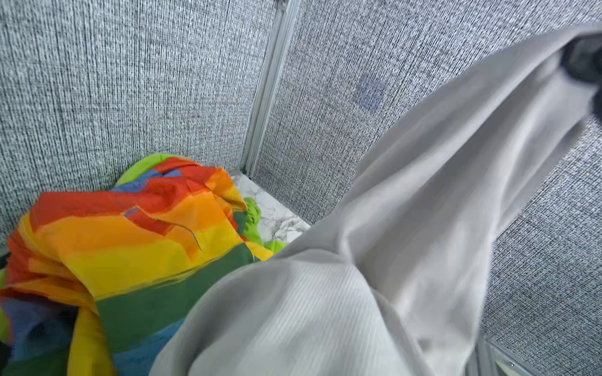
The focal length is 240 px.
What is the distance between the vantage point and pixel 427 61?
18.62 inches

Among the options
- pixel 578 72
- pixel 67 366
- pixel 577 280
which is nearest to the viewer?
pixel 578 72

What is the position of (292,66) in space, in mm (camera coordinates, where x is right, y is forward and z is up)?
(-20, 630, 301)

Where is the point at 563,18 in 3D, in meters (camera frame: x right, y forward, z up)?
(0.433, 0.356, 0.262)

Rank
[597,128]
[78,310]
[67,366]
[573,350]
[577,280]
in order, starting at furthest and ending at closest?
[573,350], [577,280], [597,128], [78,310], [67,366]

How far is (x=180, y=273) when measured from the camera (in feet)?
1.080

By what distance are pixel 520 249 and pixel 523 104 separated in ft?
1.838

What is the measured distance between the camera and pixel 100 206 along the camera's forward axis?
33.6cm

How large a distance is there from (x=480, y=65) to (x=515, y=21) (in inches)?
17.58

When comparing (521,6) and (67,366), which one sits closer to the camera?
(67,366)

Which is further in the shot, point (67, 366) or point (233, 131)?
point (233, 131)

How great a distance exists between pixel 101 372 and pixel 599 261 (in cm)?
81.3

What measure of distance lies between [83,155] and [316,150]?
47.8cm

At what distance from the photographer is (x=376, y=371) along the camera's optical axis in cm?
6.2

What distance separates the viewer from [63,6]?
332 millimetres

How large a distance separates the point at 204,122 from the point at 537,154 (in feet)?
2.033

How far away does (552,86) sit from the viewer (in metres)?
0.105

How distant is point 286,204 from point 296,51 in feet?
1.351

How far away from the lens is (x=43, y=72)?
0.351 meters

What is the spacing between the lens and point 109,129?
0.447 metres

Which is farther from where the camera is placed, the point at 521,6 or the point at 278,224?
the point at 278,224

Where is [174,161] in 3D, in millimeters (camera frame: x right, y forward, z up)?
(-244, 484, 48)

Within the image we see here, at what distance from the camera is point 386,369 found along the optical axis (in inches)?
2.42
